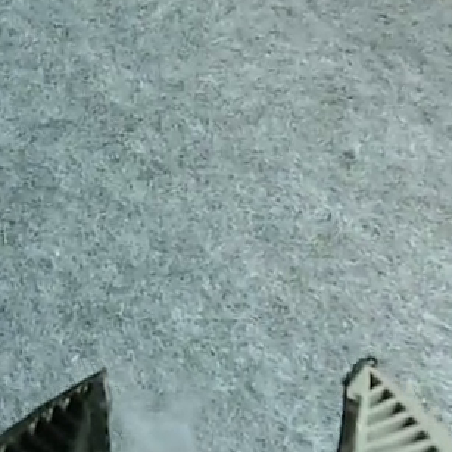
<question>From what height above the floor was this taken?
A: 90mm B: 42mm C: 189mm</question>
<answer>C</answer>
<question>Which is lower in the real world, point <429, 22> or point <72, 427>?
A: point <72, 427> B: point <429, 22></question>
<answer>B</answer>
